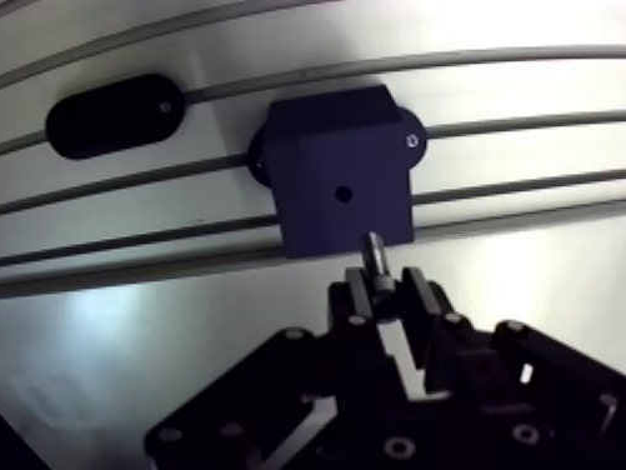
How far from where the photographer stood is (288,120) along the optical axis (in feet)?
0.86

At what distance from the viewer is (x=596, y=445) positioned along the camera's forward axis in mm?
86

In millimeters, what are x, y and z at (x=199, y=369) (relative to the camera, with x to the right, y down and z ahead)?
(-104, 124, 421)

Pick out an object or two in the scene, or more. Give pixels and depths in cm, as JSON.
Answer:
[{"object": "blue block", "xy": [321, 143], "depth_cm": 24.0}, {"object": "slotted table", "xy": [545, 313], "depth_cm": 38.9}]

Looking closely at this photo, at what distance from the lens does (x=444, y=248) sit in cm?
35.2

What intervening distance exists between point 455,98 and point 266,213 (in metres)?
0.15

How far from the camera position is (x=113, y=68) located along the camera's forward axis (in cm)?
28.0

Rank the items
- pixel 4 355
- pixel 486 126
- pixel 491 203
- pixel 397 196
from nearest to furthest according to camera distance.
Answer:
pixel 397 196, pixel 486 126, pixel 491 203, pixel 4 355

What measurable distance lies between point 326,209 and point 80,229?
0.688 ft

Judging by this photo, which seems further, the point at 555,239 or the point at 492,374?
the point at 555,239

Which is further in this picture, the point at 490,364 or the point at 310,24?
the point at 310,24

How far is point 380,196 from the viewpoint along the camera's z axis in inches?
10.11

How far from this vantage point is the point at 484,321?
1.289 feet

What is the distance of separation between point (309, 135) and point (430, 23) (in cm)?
11.4

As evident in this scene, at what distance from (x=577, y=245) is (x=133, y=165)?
35.1 centimetres

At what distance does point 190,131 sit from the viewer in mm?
307

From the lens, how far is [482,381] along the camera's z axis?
101mm

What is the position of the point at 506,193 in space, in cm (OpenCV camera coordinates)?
(14.5, -3.1, 33.7)
